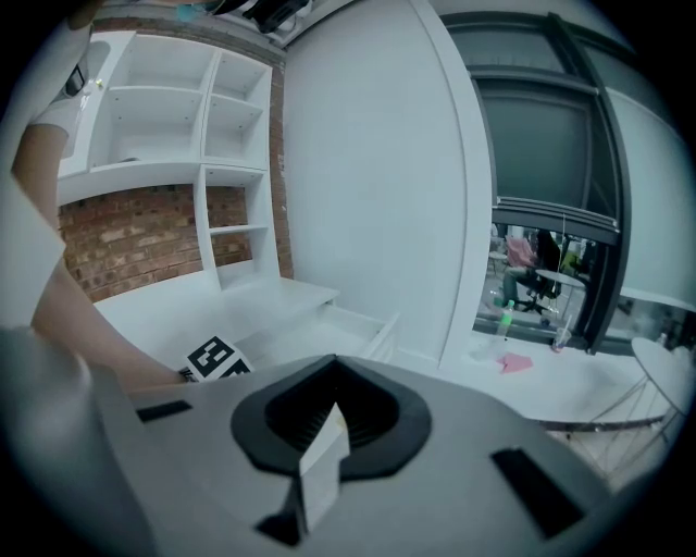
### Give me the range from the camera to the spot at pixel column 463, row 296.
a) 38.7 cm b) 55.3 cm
b) 55.3 cm

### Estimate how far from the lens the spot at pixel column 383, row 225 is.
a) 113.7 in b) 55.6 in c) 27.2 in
c) 27.2 in

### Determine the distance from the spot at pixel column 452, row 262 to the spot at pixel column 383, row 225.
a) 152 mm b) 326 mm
b) 326 mm

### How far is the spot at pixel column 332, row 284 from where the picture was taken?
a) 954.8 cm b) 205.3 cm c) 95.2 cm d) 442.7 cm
c) 95.2 cm

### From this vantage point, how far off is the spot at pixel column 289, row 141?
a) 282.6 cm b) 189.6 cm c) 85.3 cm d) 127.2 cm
c) 85.3 cm

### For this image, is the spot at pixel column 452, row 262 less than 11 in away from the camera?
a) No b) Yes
a) No

